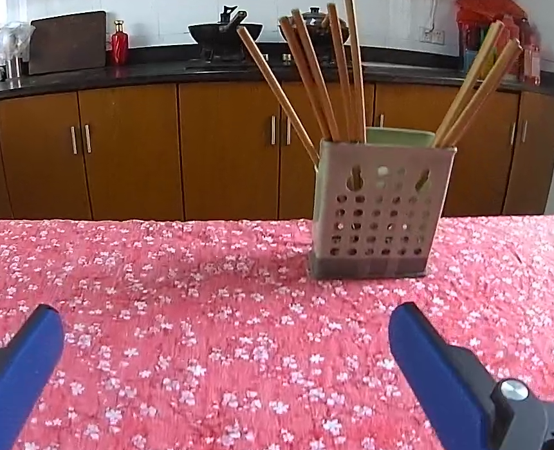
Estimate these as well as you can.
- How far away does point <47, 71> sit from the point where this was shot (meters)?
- About 1.638 m.
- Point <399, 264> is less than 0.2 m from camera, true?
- No.
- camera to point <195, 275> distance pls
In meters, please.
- About 0.405 m.
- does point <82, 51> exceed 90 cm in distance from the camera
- Yes.
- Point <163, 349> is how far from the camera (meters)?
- About 0.301 m.
